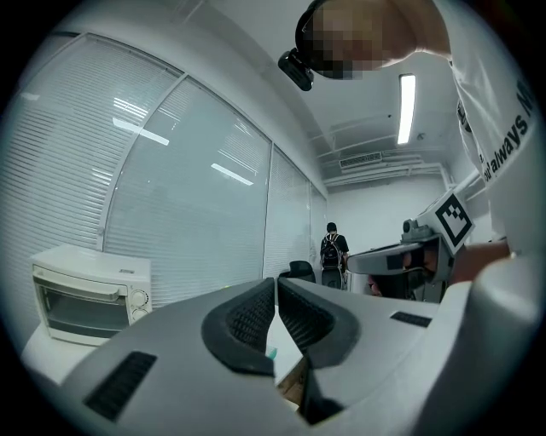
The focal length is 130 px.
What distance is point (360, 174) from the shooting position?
236.2cm

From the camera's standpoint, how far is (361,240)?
2.46 metres

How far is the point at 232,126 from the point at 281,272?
4.735 feet

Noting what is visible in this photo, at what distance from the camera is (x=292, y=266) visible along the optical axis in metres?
1.26

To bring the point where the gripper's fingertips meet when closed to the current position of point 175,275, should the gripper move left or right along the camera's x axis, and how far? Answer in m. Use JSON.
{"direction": "left", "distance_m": 0.510}

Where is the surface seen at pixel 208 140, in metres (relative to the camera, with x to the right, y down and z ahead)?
(-0.433, -0.522, 0.736)

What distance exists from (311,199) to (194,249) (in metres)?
1.93

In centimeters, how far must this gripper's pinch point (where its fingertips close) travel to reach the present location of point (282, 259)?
126.5

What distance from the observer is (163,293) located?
465 mm

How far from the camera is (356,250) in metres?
2.46

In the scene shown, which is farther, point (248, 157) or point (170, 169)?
point (248, 157)

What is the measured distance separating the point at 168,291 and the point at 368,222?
328.6 cm

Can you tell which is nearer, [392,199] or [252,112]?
[252,112]

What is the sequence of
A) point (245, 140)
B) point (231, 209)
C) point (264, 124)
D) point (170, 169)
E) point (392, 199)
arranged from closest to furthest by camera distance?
point (170, 169) → point (231, 209) → point (245, 140) → point (264, 124) → point (392, 199)

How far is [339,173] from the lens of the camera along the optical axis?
109.11 inches

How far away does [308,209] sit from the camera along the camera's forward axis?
196.9cm

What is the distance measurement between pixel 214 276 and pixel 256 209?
604 millimetres

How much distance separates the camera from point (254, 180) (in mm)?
1075

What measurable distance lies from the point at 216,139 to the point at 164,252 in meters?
0.79

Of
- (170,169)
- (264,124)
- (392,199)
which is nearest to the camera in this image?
(170,169)

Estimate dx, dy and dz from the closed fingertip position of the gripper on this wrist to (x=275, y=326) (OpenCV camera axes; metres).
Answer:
(0.003, 0.489, 0.411)

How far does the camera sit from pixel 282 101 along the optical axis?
1.65 m

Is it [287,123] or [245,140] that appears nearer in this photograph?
[245,140]

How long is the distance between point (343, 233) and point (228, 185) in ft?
8.98

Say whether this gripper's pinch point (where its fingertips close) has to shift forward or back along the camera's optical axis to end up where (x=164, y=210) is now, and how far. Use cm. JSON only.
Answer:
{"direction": "forward", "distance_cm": 41.7}

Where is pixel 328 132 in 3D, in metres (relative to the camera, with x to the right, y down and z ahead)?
(1.058, -1.639, 2.097)

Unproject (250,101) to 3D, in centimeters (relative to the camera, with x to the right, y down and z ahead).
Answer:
(-23.7, -121.8, 106.9)
